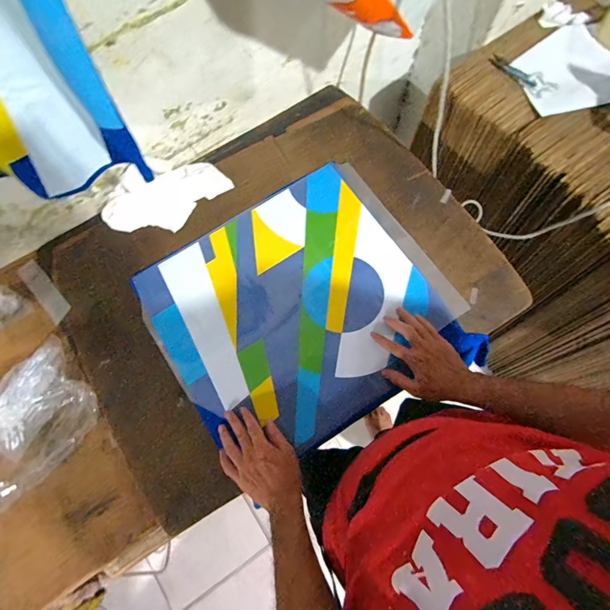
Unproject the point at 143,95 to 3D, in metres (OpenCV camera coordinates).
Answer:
(-0.280, -0.364, 0.594)

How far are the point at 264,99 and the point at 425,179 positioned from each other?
15.65 inches

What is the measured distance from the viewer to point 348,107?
0.791 meters

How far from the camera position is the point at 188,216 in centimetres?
72.8

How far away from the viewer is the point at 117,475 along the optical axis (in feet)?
1.920

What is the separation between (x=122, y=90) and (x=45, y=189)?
23.3 cm

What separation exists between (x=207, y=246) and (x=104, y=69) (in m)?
0.320

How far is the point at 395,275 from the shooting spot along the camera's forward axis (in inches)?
25.93

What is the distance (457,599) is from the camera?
0.223 metres

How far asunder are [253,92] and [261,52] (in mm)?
83

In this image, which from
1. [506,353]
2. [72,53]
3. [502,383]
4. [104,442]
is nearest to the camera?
[72,53]

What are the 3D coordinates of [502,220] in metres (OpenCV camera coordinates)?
(0.497, -0.213, 0.860)

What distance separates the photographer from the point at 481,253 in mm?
678

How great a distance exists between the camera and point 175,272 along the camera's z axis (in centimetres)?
68.3

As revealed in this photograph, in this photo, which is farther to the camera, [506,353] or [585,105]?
[506,353]

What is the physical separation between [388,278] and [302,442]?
1.108ft

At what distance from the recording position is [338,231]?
0.700 metres

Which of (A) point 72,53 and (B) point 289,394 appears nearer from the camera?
(A) point 72,53

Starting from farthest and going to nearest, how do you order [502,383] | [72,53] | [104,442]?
1. [104,442]
2. [502,383]
3. [72,53]

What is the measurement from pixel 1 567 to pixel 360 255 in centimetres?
80.2

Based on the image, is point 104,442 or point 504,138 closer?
point 104,442

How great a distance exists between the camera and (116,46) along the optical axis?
0.515 m

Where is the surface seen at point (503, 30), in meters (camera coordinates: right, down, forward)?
(0.472, -0.652, 0.812)
